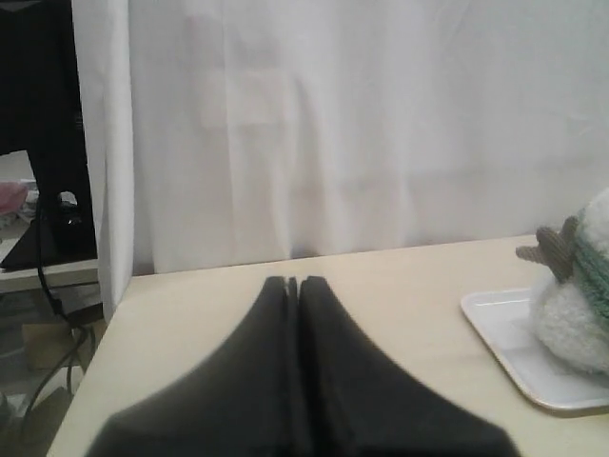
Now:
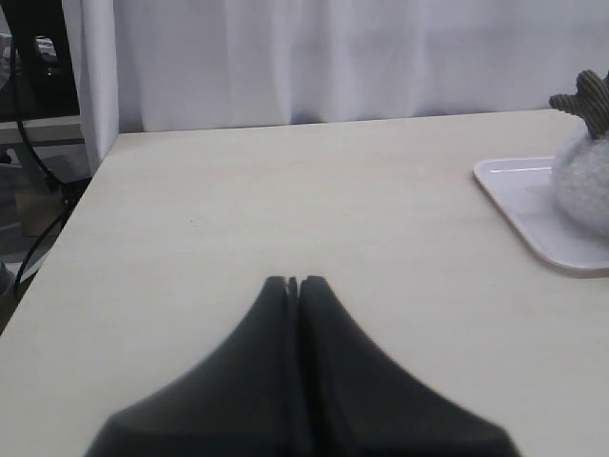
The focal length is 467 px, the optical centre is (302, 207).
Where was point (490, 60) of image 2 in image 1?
[466, 196]
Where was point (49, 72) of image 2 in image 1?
[69, 221]
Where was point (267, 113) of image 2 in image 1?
[269, 250]
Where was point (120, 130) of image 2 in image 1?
[133, 273]
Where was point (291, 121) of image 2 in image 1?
[291, 256]
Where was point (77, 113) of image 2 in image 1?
[94, 258]
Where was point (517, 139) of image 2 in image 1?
[499, 268]
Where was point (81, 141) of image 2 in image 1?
[96, 283]
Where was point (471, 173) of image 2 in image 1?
[458, 307]
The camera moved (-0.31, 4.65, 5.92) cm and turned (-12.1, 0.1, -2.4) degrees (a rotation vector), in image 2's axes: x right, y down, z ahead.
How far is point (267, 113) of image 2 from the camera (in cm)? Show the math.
Match in image 1: (269, 250)
Lens distortion: small
With the camera's turn undone = (269, 250) rotated by (12.1, -0.1, 2.4) degrees = (268, 150)
Disparity in y = 150 - 113 = 37 px
Pixels from centre = 150 - 207 = -57 px
Depth = (focal length * move down - pixels from centre * move ahead) / disparity = (467 * 4.65 - (-57) * 5.92) / 37 = (2171.55 - (-337.44)) / 37 = 2508.99 / 37 = 67.8 cm
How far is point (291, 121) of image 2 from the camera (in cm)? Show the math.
Match in image 1: (291, 256)
Lens distortion: small
With the camera's turn undone = (291, 256) rotated by (12.1, -0.1, 2.4) degrees = (290, 157)
Disparity in y = 157 - 121 = 36 px
Pixels from centre = 157 - 207 = -50 px
Depth = (focal length * move down - pixels from centre * move ahead) / disparity = (467 * 4.65 - (-50) * 5.92) / 36 = (2171.55 - (-296)) / 36 = 2467.55 / 36 = 68.5 cm
